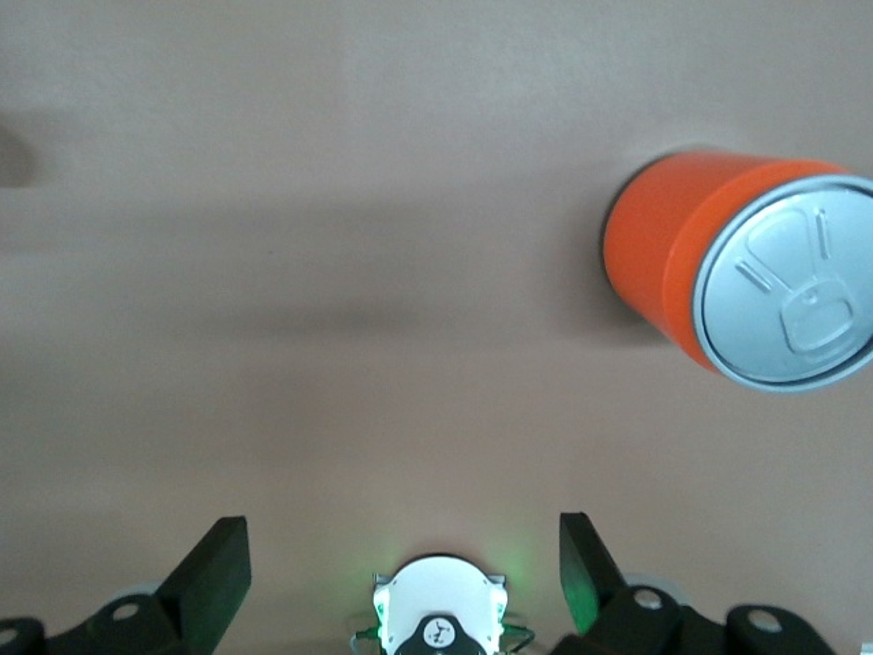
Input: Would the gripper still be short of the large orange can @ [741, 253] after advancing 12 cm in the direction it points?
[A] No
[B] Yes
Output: B
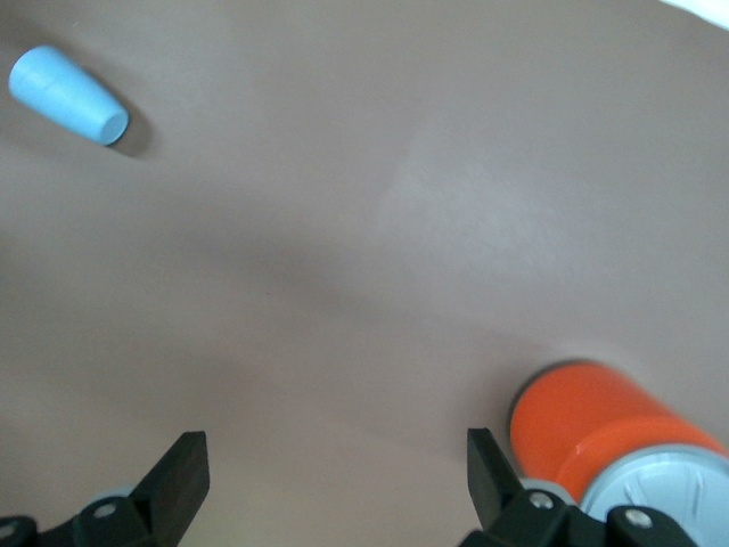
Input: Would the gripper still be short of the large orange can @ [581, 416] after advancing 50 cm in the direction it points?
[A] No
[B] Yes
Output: A
